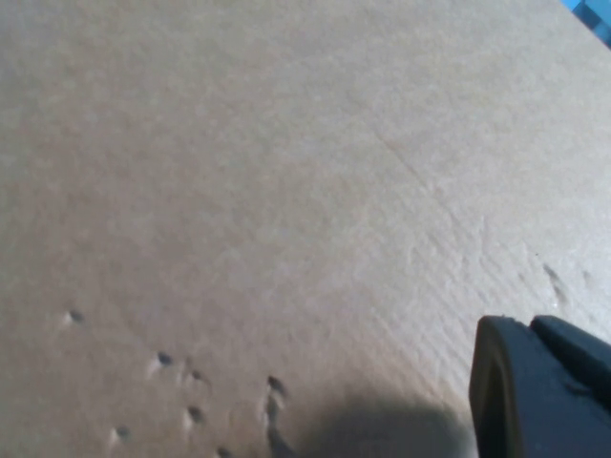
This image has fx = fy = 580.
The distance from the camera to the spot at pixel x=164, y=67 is 145 mm.
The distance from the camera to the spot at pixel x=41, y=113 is 125 mm.
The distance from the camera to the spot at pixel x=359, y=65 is 177 mm.
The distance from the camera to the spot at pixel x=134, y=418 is 100 mm.
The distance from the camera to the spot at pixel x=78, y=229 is 114 mm.
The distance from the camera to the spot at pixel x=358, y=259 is 137 mm.
